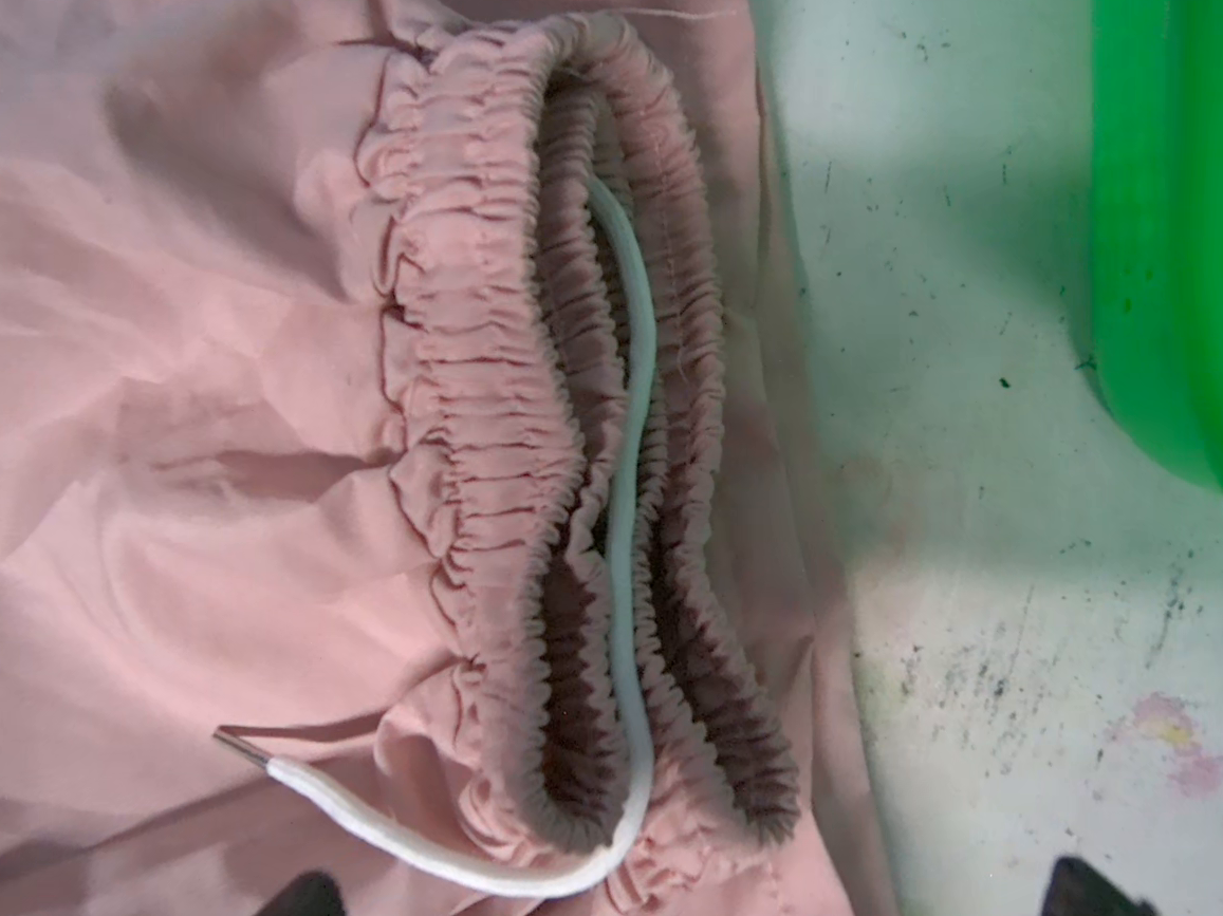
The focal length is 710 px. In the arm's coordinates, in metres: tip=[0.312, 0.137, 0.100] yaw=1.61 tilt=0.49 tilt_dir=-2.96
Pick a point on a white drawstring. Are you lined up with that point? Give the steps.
White drawstring: at (628, 447)
Spot straight below the gripper: (686, 767)
Error right in the picture ≈ -0.012 m
Error up in the picture ≈ 0.058 m
Picture right, in the arm's axes = (cos(yaw), sin(yaw)) = (cos(1.61), sin(1.61)) = (-0.039, 0.999)
Picture up, in the arm's axes = (-sin(yaw), cos(yaw)) = (-0.999, -0.039)
Move = error right · picture right + error up · picture up = -0.012 · (-0.039, 0.999) + 0.058 · (-0.999, -0.039) = (-0.057, -0.014) m
Goal = tip + move = (0.312, 0.137) + (-0.057, -0.014) = (0.255, 0.123) m
Length of the move = √((-0.057)² + (-0.014)²) = 0.059 m
Lined up (within 0.02 m)? 0.059 ≥ 0.02, so no
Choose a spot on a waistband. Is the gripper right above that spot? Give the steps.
Waistband: at (459, 426)
Spot straight below the gripper: (686, 767)
Error right in the picture ≈ -0.044 m
Error up in the picture ≈ 0.062 m
Picture right, in the arm's axes = (cos(yaw), sin(yaw)) = (cos(1.61), sin(1.61)) = (-0.039, 0.999)
Picture up, in the arm's axes = (-sin(yaw), cos(yaw)) = (-0.999, -0.039)
Move = error right · picture right + error up · picture up = -0.044 · (-0.039, 0.999) + 0.062 · (-0.999, -0.039) = (-0.060, -0.046) m
Goal = tip + move = (0.312, 0.137) + (-0.060, -0.046) = (0.252, 0.091) m
Length of the move = √((-0.060)² + (-0.046)²) = 0.076 m
Lined up (within 0.02 m)? 0.076 ≥ 0.02, so no
